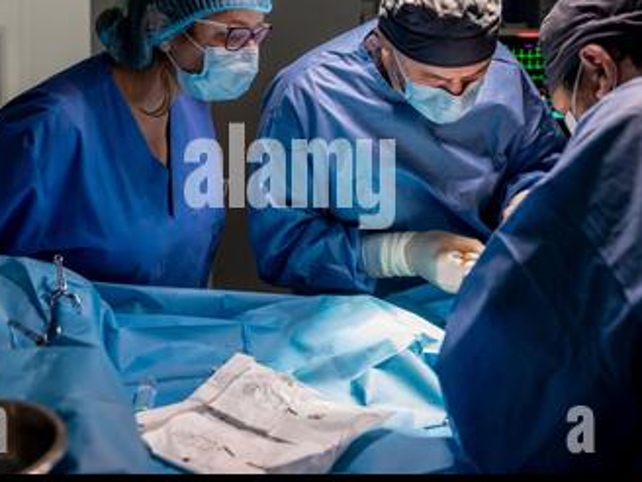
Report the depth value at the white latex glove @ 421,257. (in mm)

2233

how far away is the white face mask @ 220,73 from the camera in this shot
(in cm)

233.6

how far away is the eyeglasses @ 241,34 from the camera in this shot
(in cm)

232.3

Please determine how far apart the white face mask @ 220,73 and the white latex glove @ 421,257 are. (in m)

0.464

